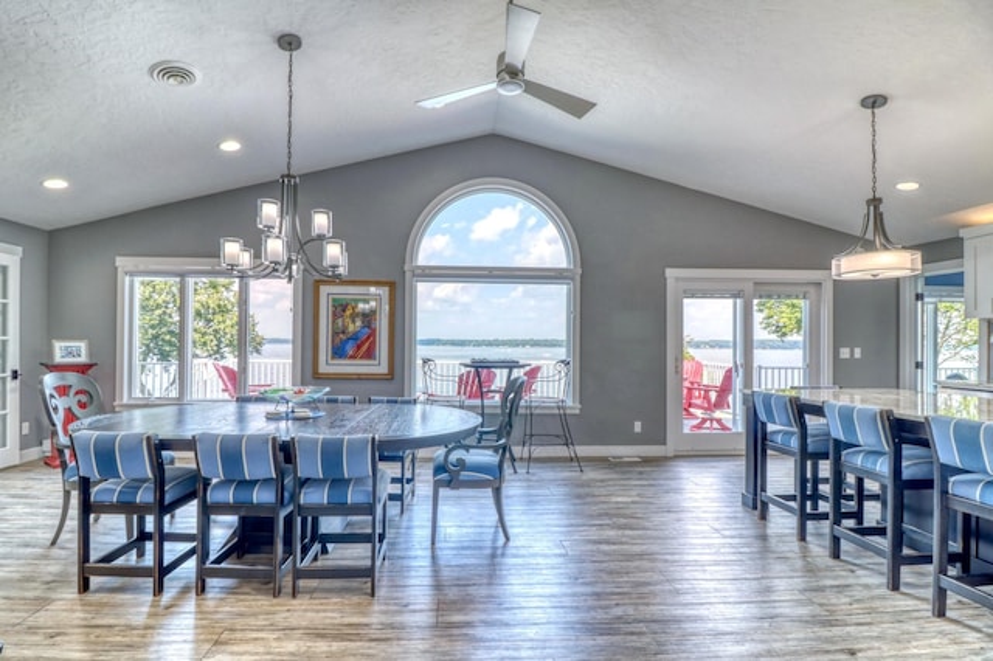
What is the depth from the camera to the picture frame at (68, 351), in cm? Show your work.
Edge pixels: (52, 351), (88, 350)
Real span across the view ≈ 35.3 cm
Apparent span = √((88 - 52)² + (351 - 350)²) = 36 px
Focal length ≈ 550 px
Distance = focal length × real span / apparent span = 550 × 35.3 / 36 = 539.3 cm
